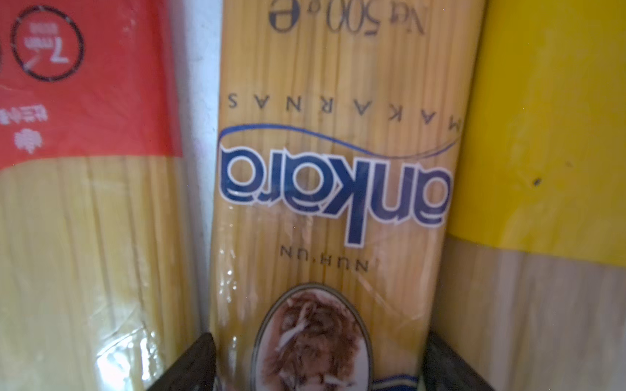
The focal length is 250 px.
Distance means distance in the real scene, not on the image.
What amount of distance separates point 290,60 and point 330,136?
0.075 feet

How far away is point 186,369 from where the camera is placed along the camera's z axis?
0.073 m

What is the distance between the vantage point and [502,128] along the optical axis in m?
0.074

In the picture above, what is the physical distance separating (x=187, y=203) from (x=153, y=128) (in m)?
0.029

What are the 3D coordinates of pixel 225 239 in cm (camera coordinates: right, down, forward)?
(-2.8, 1.3, 7.9)

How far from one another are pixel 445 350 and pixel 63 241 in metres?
0.132

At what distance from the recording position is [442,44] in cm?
7.2

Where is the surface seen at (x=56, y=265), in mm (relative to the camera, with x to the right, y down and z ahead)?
(-90, 23, 86)

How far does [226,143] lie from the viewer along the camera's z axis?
77mm

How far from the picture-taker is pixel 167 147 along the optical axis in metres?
0.091

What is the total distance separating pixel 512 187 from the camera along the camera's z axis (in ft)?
0.236

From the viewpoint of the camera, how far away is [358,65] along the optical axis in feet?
0.229

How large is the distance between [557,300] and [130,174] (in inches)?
5.49

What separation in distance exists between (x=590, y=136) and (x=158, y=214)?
0.439 feet

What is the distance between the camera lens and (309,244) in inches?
2.97

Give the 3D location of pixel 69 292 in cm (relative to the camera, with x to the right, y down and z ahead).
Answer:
(-8.6, 3.2, 8.6)

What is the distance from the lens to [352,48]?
0.228 ft
